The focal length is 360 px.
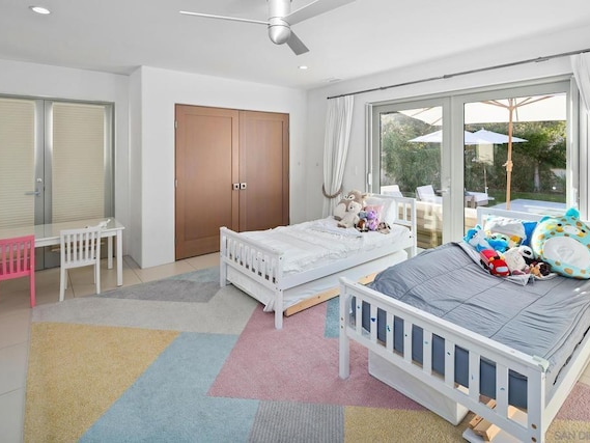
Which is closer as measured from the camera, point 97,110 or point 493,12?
point 493,12

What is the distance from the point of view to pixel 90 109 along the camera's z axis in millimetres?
4811

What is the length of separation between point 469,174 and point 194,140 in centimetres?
351

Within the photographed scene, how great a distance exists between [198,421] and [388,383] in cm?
112

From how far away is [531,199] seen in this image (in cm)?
351

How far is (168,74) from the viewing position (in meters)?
4.59

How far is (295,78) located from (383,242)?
8.69 ft

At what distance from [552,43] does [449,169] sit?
1.49 meters

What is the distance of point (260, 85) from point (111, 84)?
201cm

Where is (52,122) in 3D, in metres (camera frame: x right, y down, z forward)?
(-3.01, -1.23, 4.58)

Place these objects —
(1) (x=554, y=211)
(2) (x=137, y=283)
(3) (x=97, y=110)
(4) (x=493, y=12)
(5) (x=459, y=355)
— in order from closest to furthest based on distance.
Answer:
(5) (x=459, y=355), (4) (x=493, y=12), (1) (x=554, y=211), (2) (x=137, y=283), (3) (x=97, y=110)

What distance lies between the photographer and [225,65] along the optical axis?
433 centimetres

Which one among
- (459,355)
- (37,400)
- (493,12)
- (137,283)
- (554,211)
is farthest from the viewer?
(137,283)

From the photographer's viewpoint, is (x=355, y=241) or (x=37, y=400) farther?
(x=355, y=241)

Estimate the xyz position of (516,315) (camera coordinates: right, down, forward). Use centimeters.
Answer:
(122, 52, 194)

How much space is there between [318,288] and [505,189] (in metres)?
2.22

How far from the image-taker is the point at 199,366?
96.6 inches

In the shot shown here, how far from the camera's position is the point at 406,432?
1824 mm

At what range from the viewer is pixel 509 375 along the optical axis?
1.47 meters

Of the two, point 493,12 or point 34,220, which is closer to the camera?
point 493,12

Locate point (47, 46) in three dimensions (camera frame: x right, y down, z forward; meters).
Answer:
(-2.48, -1.75, 3.69)

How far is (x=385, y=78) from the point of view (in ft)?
15.2

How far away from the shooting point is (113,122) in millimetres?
4949
